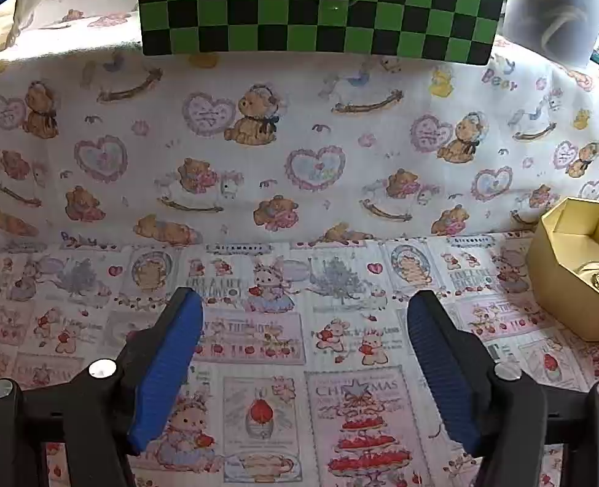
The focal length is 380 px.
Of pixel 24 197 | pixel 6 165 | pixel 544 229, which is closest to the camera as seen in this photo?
pixel 6 165

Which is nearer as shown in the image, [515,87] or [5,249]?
[515,87]

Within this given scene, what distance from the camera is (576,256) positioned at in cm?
25.7

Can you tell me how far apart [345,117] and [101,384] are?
18.1 centimetres

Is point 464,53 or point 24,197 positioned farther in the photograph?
point 24,197

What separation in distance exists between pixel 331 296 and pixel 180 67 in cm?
15.8

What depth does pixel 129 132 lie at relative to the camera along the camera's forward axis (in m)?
0.192

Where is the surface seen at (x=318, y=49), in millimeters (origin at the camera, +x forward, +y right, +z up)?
(154, 9, 87)

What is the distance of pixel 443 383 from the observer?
87 mm

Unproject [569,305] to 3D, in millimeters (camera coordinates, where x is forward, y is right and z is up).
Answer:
(205, 181, -48)

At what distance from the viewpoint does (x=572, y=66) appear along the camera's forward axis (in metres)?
0.200

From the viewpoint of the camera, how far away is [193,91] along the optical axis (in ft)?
0.590

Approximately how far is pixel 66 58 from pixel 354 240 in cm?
22.4

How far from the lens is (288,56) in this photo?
173 mm

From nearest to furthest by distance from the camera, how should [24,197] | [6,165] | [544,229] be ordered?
[6,165] → [24,197] → [544,229]

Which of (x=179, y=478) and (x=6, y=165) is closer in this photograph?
(x=179, y=478)

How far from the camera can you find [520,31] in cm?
21.0

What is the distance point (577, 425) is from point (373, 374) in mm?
139

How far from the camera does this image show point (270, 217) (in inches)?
9.77

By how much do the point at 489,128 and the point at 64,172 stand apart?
277mm

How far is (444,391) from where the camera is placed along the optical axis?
8.5cm

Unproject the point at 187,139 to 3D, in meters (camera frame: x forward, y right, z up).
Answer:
(0.199, -0.063, 0.057)

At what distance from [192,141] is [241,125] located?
0.097ft
